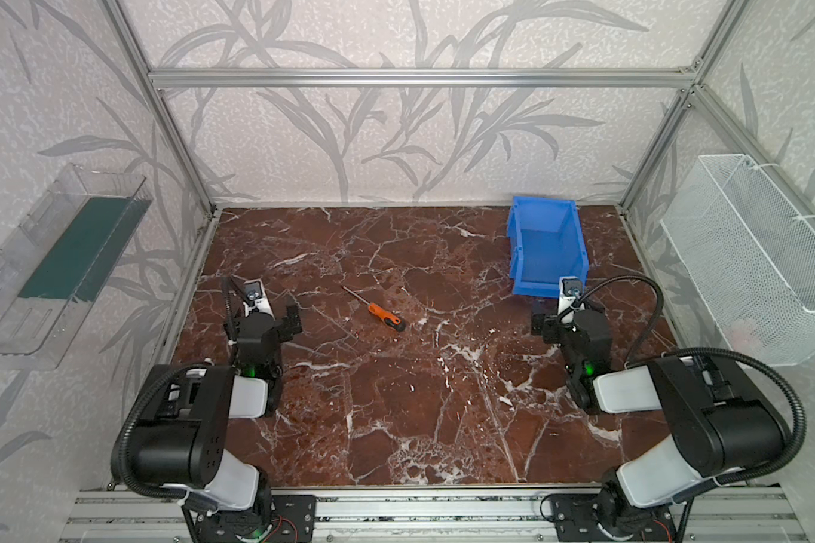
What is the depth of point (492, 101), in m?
1.039
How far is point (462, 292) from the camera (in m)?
1.055
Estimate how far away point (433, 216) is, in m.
1.216
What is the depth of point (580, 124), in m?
1.088
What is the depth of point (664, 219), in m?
0.937
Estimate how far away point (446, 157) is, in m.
1.163
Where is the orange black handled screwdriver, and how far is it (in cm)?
(388, 318), 97.9 cm
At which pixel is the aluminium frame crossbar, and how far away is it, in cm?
(679, 78), 96.0 cm
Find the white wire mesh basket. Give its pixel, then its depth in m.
(769, 286), 0.656 m
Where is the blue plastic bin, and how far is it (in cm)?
(545, 242), 114.8 cm
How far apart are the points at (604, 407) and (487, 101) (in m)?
0.700
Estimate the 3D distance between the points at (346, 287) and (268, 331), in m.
0.348
